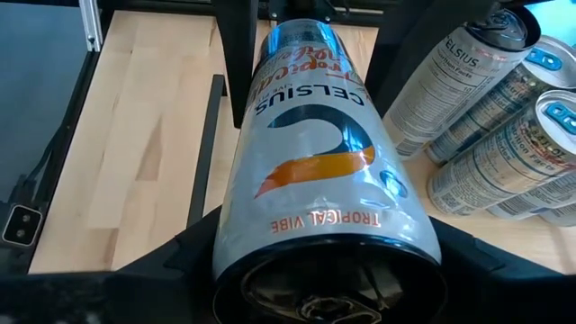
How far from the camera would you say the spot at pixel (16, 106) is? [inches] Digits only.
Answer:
17.7
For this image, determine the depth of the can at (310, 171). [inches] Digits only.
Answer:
2.8
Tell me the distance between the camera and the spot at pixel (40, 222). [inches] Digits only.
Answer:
14.7
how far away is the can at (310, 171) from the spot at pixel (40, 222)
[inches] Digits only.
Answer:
17.9
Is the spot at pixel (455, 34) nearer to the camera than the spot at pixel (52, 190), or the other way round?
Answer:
spot at pixel (455, 34)
